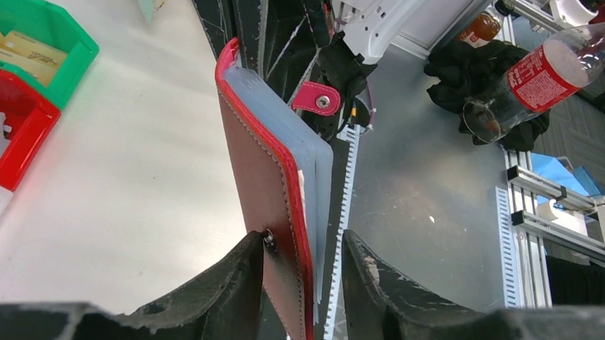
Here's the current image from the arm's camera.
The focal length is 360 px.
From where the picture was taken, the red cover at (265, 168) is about 124 millimeters away.
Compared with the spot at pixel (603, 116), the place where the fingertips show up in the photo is lower.
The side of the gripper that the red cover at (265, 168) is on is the left.
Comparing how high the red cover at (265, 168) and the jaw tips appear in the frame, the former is higher.
